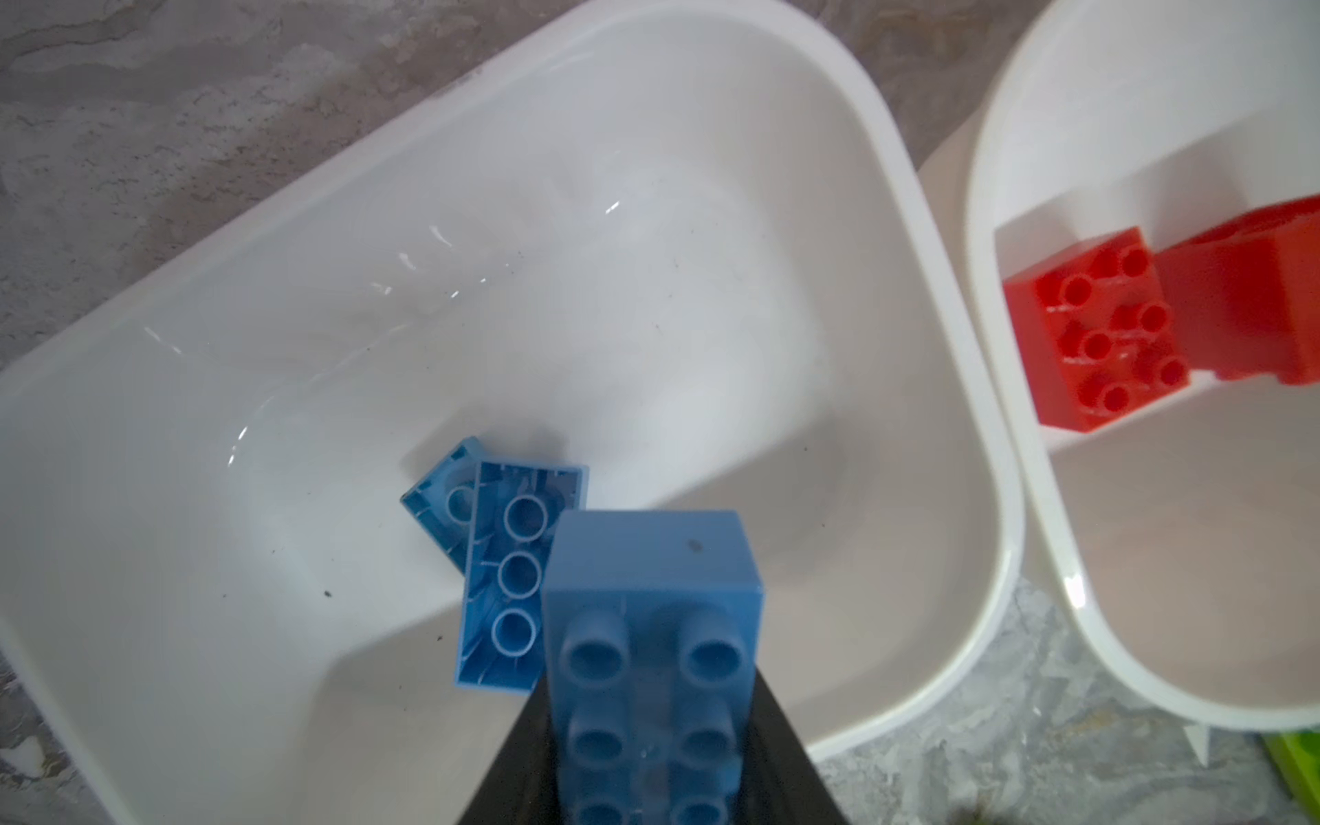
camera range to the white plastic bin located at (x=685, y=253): 15 cm
